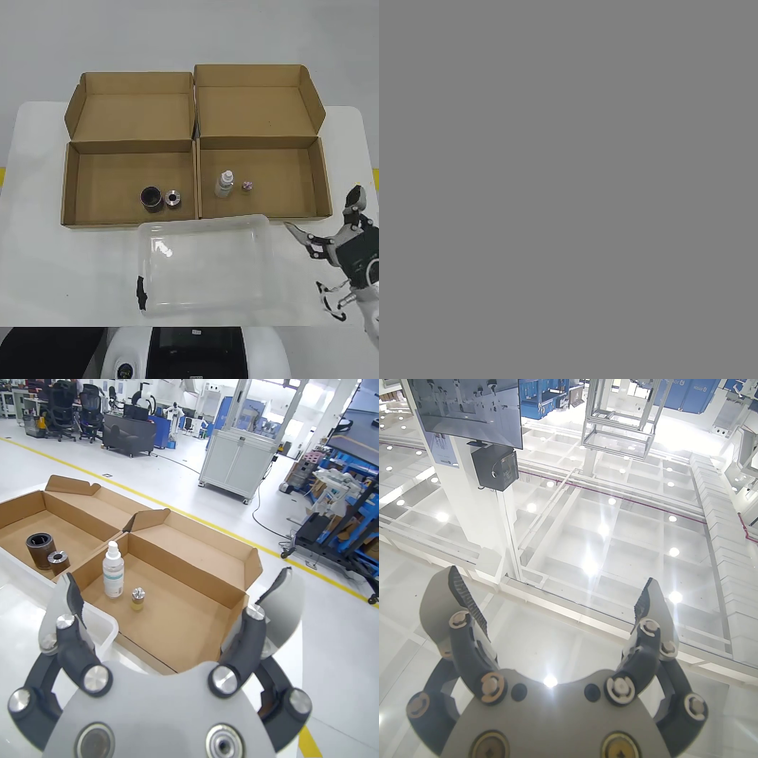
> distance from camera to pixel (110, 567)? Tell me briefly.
Pixel (110, 567) sits 0.30 metres from the camera.
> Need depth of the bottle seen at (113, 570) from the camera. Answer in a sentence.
Seen from the camera, the bottle seen at (113, 570) lies at a depth of 0.30 metres.
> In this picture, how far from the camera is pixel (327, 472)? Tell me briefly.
Pixel (327, 472) sits 2.14 metres from the camera.
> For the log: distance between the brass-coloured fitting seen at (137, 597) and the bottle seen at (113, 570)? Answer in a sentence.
A string stretched from the brass-coloured fitting seen at (137, 597) to the bottle seen at (113, 570) would measure 0.07 metres.
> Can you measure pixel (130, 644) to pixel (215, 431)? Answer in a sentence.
The actual distance between pixel (130, 644) and pixel (215, 431) is close to 2.66 metres.
